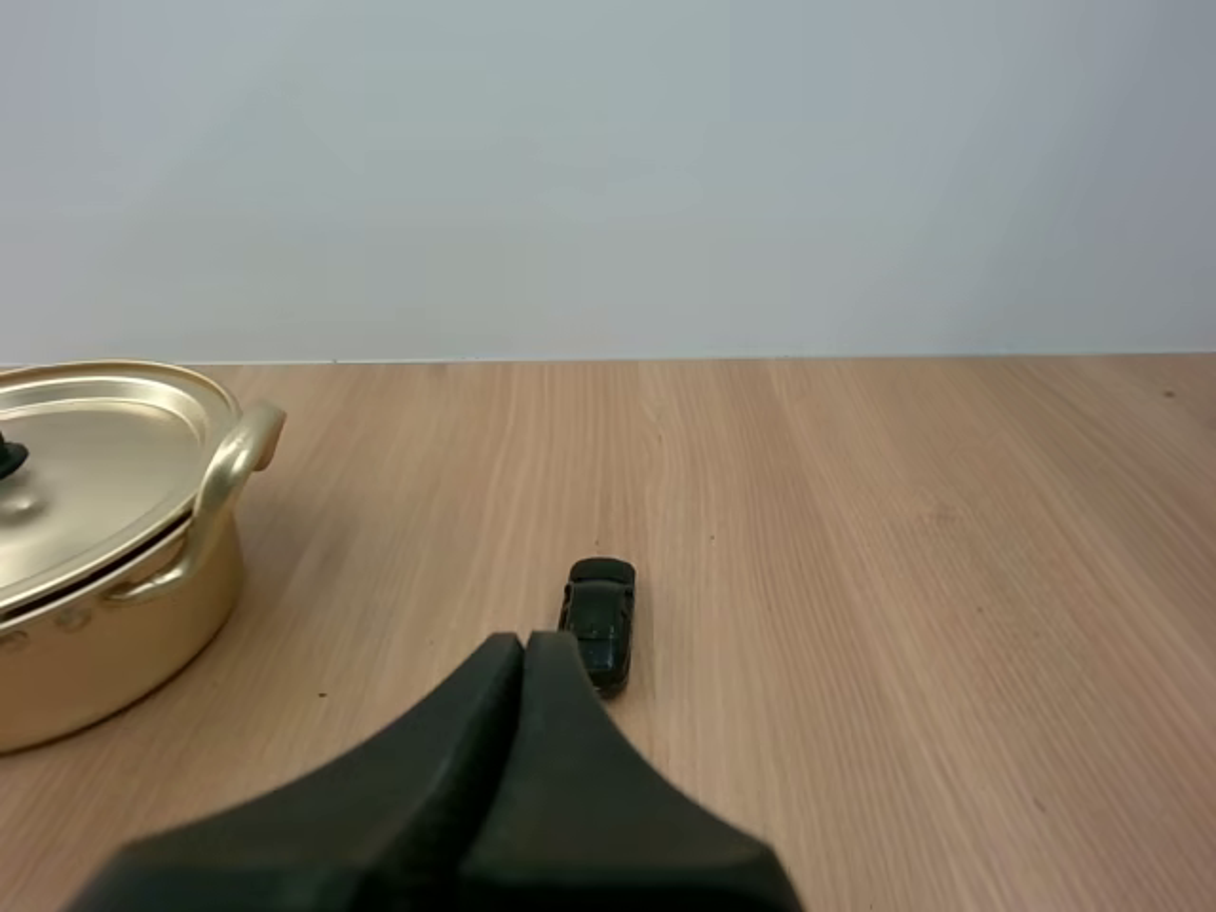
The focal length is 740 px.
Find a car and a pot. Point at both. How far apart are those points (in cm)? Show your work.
Car: at (603, 620), depth ≈ 26.9 cm
Pot: at (105, 572), depth ≈ 22.6 cm
Offset in the image plane ≈ 15.5 cm
Depth offset = 26.9 - 22.6 = 4.3 cm
Distance = √(offset in the image plane² + depth offset²) = √(15.5² + 4.3²) = 16.1 cm
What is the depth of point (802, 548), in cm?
33.0
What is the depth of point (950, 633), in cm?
28.8
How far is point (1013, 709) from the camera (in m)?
0.259
